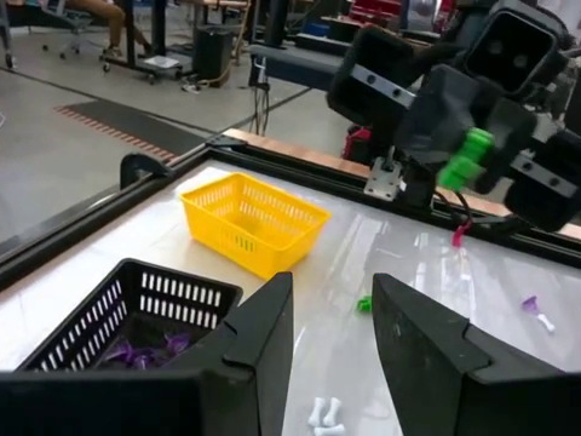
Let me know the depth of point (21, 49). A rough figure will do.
In camera coordinates, point (21, 49) has a depth of 169 inches.
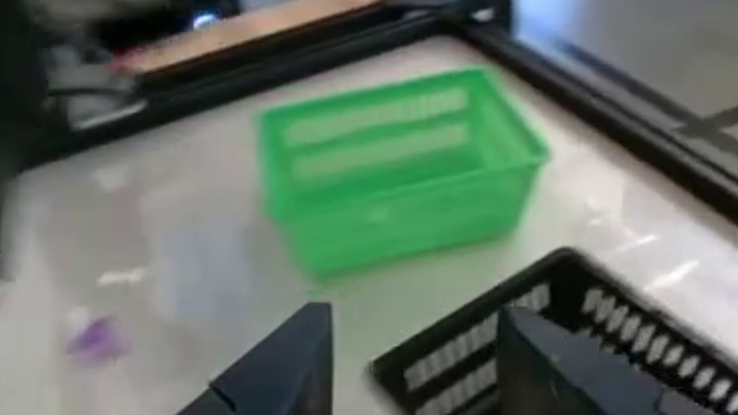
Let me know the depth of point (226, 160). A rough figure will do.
In camera coordinates, point (226, 160) has a depth of 19 inches.
